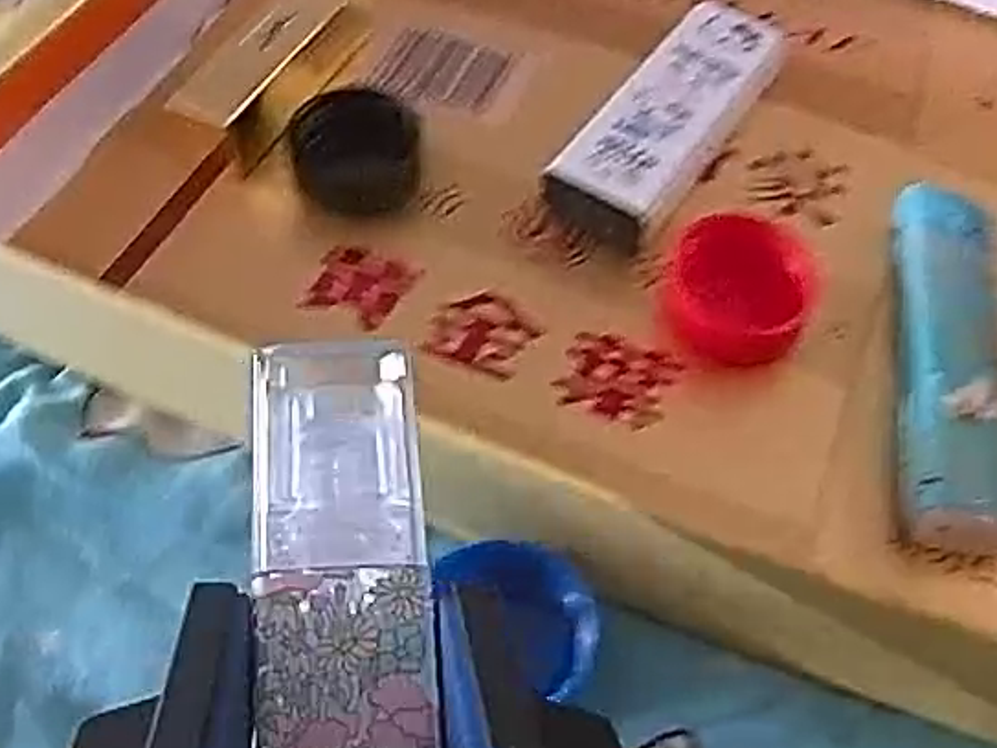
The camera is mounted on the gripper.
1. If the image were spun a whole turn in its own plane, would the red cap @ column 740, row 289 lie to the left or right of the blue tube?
left
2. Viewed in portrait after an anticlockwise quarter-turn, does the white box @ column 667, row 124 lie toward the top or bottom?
top
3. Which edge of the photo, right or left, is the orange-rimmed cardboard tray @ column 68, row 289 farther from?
right
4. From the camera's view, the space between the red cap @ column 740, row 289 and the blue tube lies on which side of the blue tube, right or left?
left
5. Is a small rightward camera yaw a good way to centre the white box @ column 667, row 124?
yes
